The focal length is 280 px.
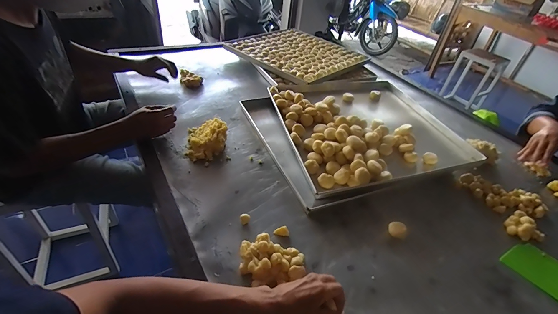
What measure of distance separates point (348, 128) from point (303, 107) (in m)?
0.167

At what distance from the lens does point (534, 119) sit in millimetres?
986

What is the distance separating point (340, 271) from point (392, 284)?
101mm

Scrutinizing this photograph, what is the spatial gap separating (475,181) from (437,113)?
1.416 feet

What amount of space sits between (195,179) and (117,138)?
0.255m

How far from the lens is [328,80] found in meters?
1.100

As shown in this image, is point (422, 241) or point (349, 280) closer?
point (349, 280)

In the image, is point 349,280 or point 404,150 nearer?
point 349,280

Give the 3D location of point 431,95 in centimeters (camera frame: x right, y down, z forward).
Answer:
(66.1, -26.7, 123.0)

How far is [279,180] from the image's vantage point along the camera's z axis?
0.739 m

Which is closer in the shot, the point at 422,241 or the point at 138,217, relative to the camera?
the point at 422,241

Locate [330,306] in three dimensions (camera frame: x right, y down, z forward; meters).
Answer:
(0.087, 0.251, 0.476)

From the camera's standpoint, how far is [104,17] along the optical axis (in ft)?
6.435

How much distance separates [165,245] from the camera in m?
1.338

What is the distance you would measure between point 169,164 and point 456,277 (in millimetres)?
699

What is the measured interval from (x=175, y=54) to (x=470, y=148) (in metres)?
1.186

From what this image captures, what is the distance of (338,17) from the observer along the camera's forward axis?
1.851 meters

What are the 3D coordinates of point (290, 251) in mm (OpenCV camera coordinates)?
(23, 184, 555)

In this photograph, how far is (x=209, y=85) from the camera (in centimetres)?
107.3

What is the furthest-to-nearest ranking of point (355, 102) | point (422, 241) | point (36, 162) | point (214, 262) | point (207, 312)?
1. point (355, 102)
2. point (36, 162)
3. point (422, 241)
4. point (214, 262)
5. point (207, 312)

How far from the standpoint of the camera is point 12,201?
78.6 centimetres

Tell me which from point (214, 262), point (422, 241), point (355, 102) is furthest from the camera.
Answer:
point (355, 102)

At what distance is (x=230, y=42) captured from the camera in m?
1.269
